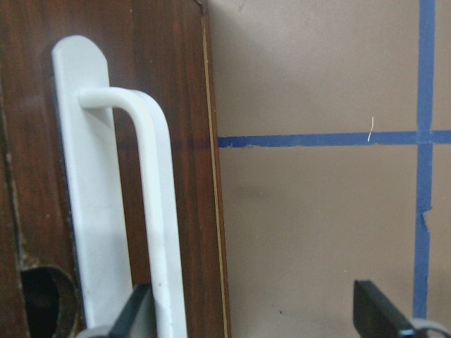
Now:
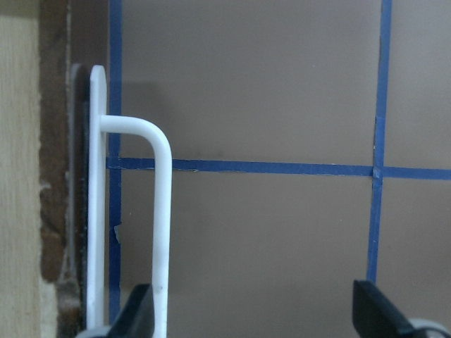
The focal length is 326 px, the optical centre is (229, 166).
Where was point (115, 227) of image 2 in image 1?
[425, 213]
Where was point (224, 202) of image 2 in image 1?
out of view
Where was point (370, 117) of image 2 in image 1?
out of view
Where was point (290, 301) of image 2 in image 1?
out of view
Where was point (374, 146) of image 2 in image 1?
out of view
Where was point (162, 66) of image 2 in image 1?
out of view
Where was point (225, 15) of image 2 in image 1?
out of view
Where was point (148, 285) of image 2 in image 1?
on the gripper
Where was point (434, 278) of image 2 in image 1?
out of view
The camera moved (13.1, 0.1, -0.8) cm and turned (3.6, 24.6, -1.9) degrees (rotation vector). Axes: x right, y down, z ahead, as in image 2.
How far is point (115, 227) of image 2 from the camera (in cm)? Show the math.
In image 1: (425, 213)
Lens distortion: small
With the camera's turn undone = (425, 213) rotated by (-3.6, -24.6, 1.9) degrees = (265, 230)
Disparity in x = 265 − 115 = 150 px
Pixels from centre = 265 − 229 = 36 px
Depth = (focal length × move right − pixels from centre × move ahead) ÷ disparity = (326 × 13.1 − 36 × (-0.8)) ÷ 150 = (4270.6 − (-28.8)) ÷ 150 = 4299.4 ÷ 150 = 28.7 cm
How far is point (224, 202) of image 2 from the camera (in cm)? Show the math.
In image 1: out of view, so can't triangulate
Depth by eye ≈ 29.5 cm
